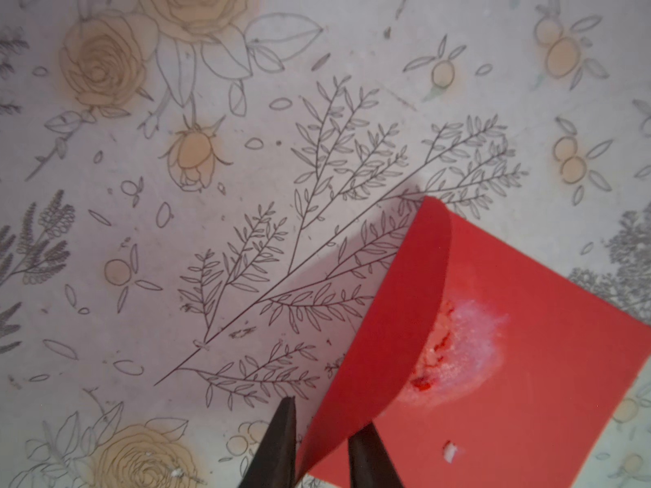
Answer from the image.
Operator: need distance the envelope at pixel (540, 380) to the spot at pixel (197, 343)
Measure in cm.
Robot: 12.9 cm
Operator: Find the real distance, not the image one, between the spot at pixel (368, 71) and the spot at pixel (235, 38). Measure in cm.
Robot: 4.3 cm
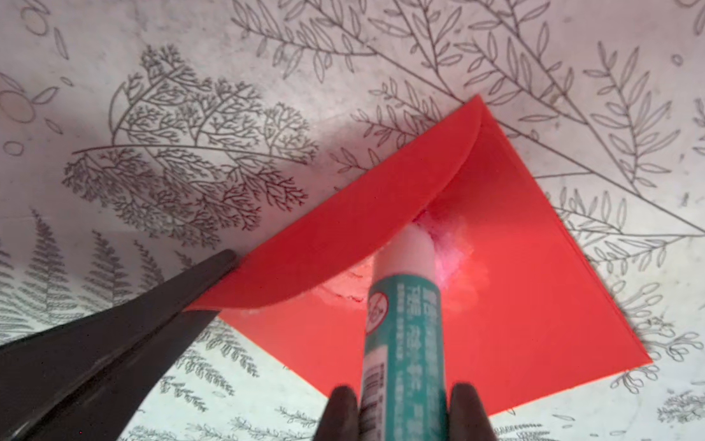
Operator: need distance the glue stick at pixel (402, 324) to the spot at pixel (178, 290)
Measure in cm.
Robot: 6.7 cm
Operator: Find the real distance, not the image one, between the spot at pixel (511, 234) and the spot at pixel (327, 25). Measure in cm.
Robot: 6.9 cm
